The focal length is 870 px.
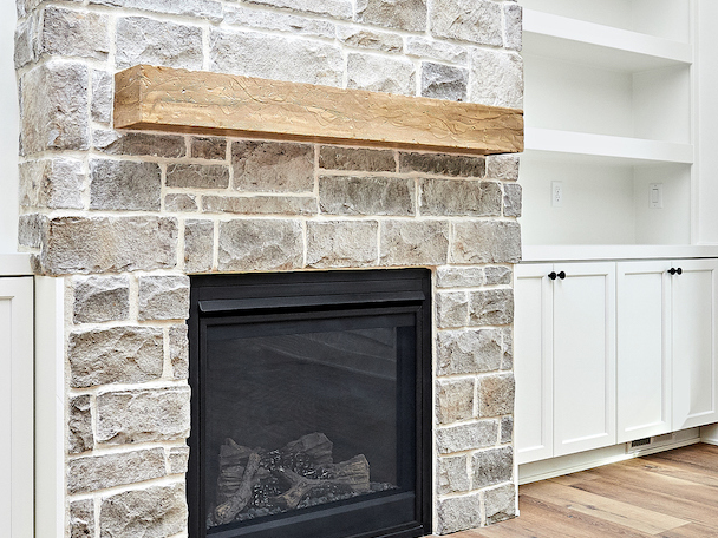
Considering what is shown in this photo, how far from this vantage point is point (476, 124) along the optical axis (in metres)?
2.55

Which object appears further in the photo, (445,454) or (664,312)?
(664,312)

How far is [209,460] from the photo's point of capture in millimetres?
2349

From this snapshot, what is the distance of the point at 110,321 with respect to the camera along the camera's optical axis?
2.10 m

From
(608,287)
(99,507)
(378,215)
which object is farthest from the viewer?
(608,287)

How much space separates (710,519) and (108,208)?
2.18 meters

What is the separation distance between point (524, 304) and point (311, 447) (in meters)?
1.02

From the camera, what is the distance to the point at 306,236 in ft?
7.94

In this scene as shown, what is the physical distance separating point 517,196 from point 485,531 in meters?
1.10

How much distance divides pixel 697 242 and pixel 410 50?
2.07m

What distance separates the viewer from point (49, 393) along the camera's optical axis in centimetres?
212

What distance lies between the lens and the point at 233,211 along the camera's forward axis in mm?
2285

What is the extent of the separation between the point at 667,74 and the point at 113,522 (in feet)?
10.7

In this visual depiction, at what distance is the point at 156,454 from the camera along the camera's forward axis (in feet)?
7.15

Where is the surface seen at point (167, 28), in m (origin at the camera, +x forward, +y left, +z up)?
(2.16, 0.49, 0.61)

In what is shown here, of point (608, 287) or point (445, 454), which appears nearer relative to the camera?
point (445, 454)

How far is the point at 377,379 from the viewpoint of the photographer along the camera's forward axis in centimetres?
268

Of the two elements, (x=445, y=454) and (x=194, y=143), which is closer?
(x=194, y=143)

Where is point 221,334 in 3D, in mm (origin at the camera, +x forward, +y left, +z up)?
(2335, 369, -173)

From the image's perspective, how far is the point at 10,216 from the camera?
2245mm

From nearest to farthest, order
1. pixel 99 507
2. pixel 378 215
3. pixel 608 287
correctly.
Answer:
1. pixel 99 507
2. pixel 378 215
3. pixel 608 287

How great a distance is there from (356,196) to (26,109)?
36.5 inches

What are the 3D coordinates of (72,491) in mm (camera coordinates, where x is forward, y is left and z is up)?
(2068, 674, -520)
